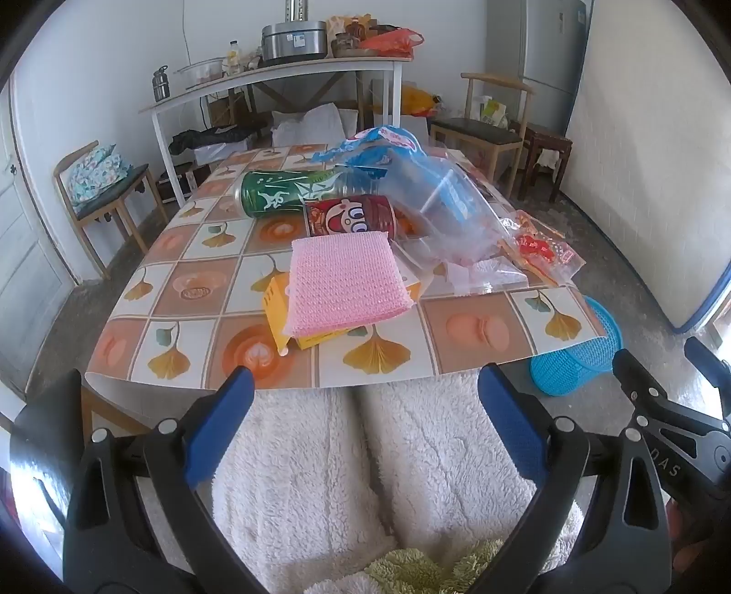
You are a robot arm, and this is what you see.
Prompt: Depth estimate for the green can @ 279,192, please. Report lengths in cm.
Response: It's roughly 34.3 cm from the lens.

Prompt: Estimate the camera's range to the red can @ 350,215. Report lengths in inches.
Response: Close to 10.7 in.

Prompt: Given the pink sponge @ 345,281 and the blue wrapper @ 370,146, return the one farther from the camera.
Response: It's the blue wrapper.

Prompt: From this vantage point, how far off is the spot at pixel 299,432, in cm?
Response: Close to 19.6 cm.

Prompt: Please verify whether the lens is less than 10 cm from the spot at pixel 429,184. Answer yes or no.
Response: no

